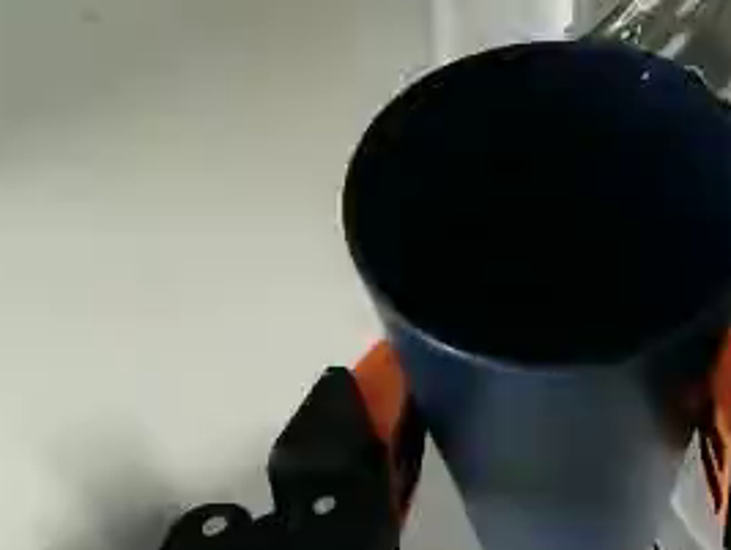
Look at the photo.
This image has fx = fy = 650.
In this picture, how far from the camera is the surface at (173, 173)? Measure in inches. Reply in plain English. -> Depth: 20.3 in.
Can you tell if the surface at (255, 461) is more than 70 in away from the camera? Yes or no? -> No.
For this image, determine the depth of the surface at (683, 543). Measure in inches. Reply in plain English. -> Depth: 18.9 in.
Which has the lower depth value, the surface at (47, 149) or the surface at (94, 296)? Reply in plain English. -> The surface at (47, 149) is nearer the lens.
